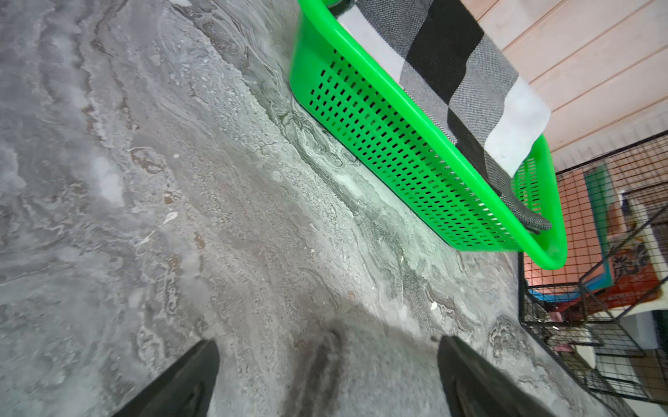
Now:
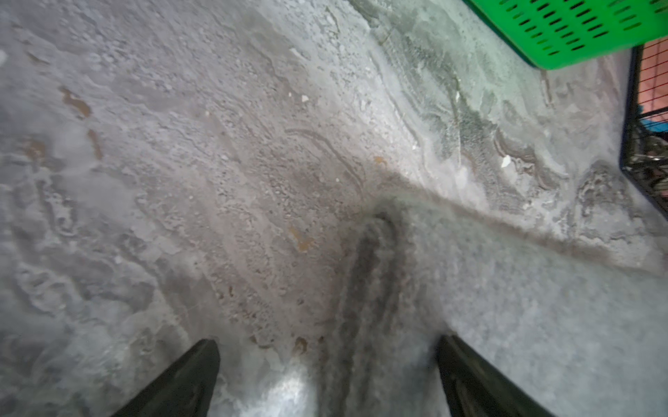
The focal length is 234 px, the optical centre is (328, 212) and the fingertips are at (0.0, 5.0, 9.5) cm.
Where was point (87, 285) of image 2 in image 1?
[170, 347]
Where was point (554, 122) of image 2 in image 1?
[467, 283]
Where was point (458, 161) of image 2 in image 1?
[401, 301]
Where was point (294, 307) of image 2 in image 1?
[282, 390]
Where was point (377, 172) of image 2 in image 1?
[348, 301]
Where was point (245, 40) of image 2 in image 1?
[287, 217]
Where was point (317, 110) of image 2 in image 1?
[318, 258]
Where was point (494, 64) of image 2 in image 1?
[426, 242]
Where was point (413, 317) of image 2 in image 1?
[346, 401]
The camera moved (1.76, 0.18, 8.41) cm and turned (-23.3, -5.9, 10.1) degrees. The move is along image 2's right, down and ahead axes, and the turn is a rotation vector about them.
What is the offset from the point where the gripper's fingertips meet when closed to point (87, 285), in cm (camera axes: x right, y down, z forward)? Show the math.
Match in image 1: (170, 347)
Lens distortion: small
Corrected for the turn = (170, 347) rotated by (23.3, 5.9, -10.1) degrees = (235, 254)
Shift in x = 235 - 87 = 148 px
Pixels from centre = 235 - 328 = -93 px
Depth = (focal length · move right - pixels from centre · move ahead) / shift = (234 · 1.76 - (-93) · 8.41) / 148 = (411.84 - (-782.13)) / 148 = 1193.97 / 148 = 8.1 cm
Right of the camera ≈ -8.4 cm
Down from the camera ≈ 2.3 cm
Offset = (right, down, depth) - fingertips = (-8.4, 2.3, 8.1) - (0.0, 5.0, 9.5) = (-8.4, -2.7, -1.4) cm
Would closing now pinch that exact spot? no
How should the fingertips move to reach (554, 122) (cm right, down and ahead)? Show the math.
Match in image 1: (467, 283)
Lens distortion: small
Corrected for the turn = (467, 283) rotated by (23.3, 5.9, -10.1) degrees = (501, 159)
Shift in x = 501 - 554 = -53 px
Pixels from centre = 501 - 328 = 173 px
Depth = (focal length · move right - pixels from centre · move ahead) / shift = (234 · 1.76 - 173 · 8.41) / (-53) = (411.84 - 1454.93) / (-53) = -1043.09 / (-53) = 19.7 cm
Right of the camera ≈ 19.1 cm
Down from the camera ≈ -7.1 cm
Offset = (right, down, depth) - fingertips = (19.1, -7.1, 19.7) - (0.0, 5.0, 9.5) = (19.1, -12.1, 10.2) cm
Would closing now pinch that exact spot? no
